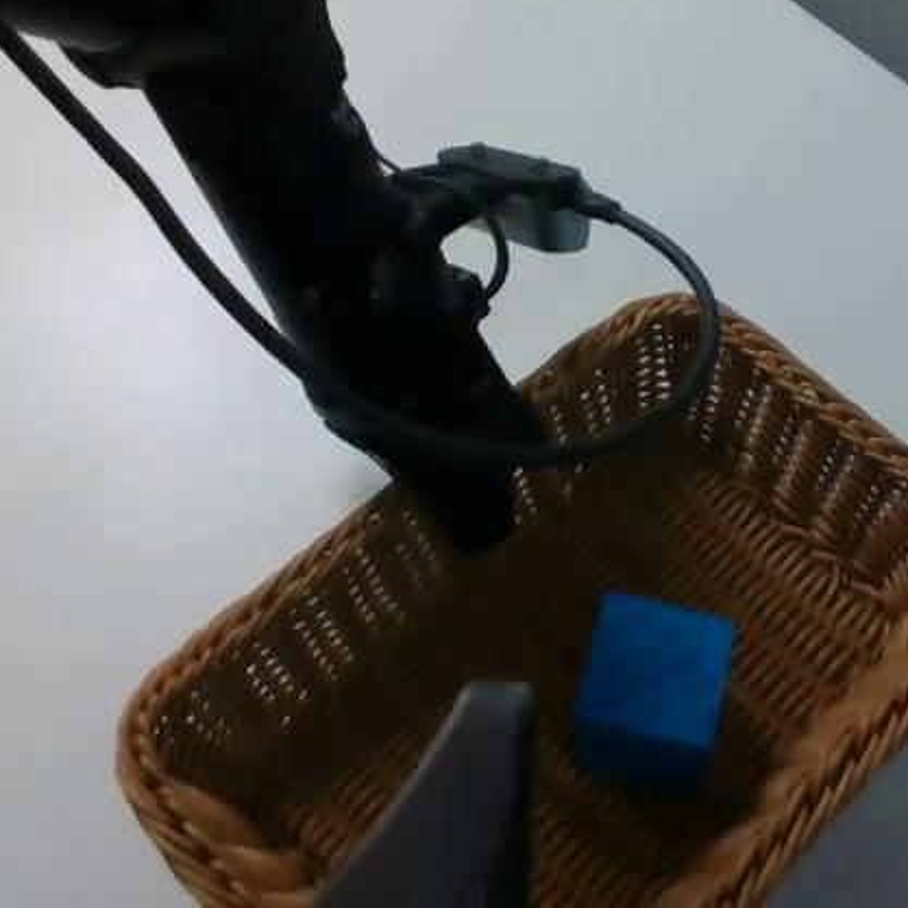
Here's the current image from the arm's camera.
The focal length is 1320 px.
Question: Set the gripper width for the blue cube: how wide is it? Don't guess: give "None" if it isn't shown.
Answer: 49 mm

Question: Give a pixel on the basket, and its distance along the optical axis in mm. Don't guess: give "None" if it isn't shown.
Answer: (x=876, y=475), 524 mm

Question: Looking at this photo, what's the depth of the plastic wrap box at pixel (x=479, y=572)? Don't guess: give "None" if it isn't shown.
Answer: None

